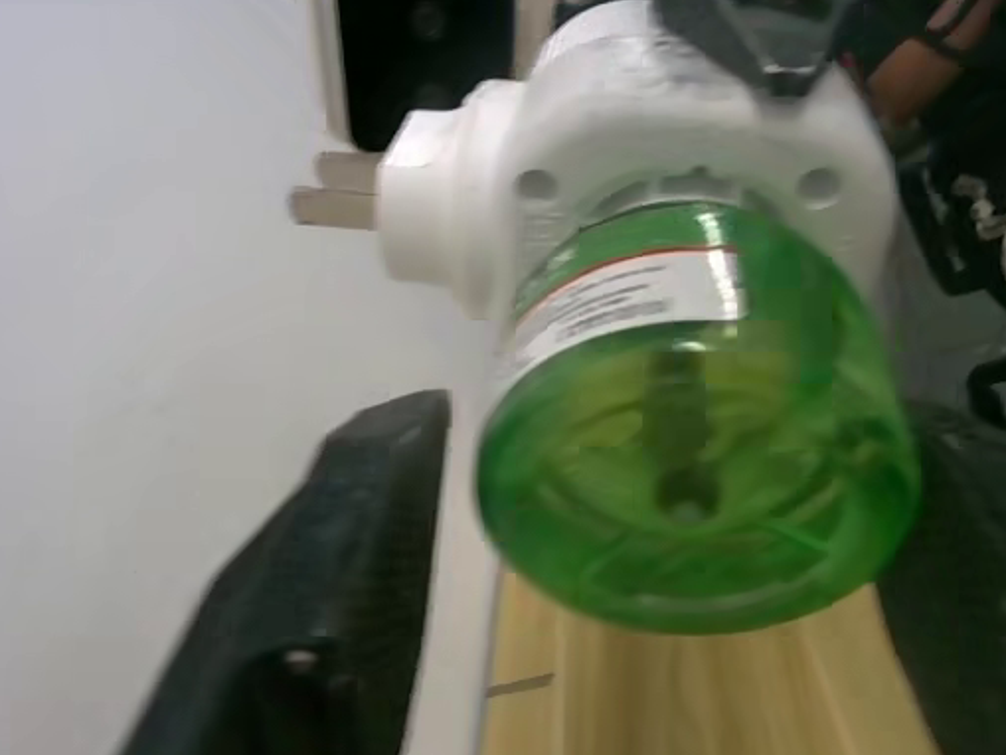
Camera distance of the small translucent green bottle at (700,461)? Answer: roughly 7.5 cm
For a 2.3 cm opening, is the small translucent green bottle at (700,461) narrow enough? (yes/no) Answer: no
